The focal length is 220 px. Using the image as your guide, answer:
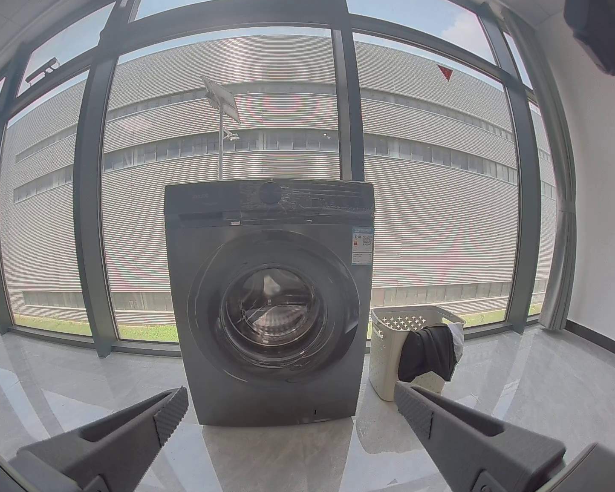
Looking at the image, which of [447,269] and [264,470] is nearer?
[264,470]

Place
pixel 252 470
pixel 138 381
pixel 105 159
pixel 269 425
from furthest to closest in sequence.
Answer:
pixel 105 159
pixel 138 381
pixel 269 425
pixel 252 470

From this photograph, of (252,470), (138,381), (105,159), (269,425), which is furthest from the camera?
(105,159)

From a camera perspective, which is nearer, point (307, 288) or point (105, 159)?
point (307, 288)

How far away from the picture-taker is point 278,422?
63.2cm

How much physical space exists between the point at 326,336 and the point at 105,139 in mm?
1652

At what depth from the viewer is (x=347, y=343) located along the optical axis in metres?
0.650

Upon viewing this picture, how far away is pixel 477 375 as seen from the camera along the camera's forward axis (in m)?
0.894

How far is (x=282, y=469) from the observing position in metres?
0.466

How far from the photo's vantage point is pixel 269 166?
1120 mm

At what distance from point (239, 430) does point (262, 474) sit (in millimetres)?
201

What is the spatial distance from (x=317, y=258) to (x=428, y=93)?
1392mm

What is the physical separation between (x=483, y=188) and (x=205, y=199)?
5.471 feet

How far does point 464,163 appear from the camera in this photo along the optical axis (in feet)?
4.150

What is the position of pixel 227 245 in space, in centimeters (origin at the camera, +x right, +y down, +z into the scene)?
(-21.2, -0.4, 56.9)

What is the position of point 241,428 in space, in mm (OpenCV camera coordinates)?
(-231, 657, 614)

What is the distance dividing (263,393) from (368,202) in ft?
2.219

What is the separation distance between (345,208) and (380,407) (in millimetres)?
800

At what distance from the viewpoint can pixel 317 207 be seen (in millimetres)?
597

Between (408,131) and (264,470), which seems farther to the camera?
(408,131)

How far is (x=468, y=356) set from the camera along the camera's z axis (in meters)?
1.084

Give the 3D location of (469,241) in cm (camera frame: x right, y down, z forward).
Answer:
(107.3, -5.5, 130.5)

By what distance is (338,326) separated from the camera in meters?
0.643
